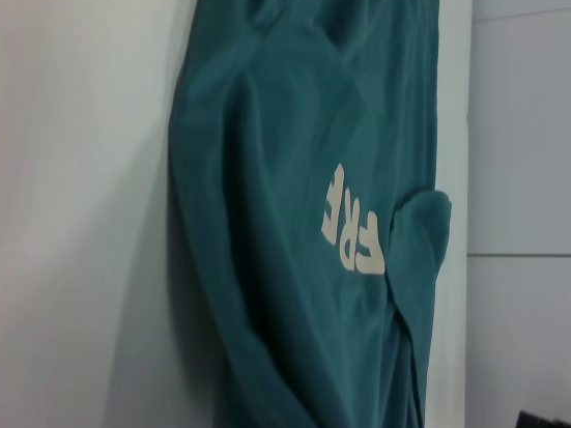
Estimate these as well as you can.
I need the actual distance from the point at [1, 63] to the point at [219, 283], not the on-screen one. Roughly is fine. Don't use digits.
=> four inches
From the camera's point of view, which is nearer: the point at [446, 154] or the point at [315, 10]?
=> the point at [315, 10]
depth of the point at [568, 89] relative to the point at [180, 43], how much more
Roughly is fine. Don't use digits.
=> twenty-nine inches
